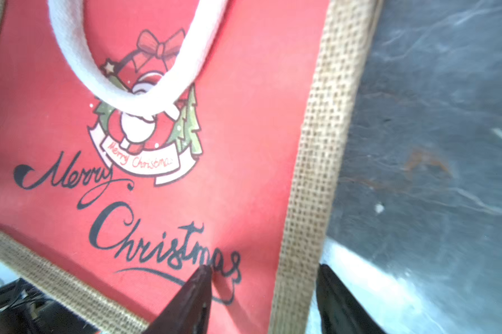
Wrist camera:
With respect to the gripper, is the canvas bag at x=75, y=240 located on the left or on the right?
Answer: left
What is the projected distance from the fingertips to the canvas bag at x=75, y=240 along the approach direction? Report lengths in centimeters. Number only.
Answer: 3.1
